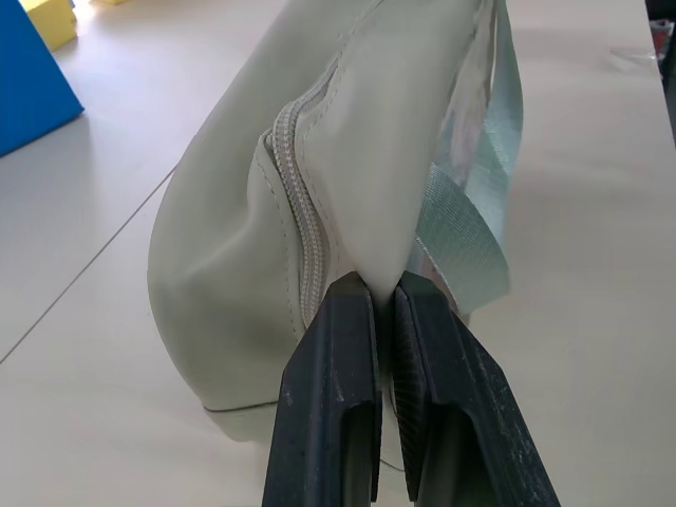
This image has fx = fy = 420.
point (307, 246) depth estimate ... 10.4 centimeters
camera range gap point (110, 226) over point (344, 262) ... 21.9 centimeters
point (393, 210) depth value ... 8.6 centimeters
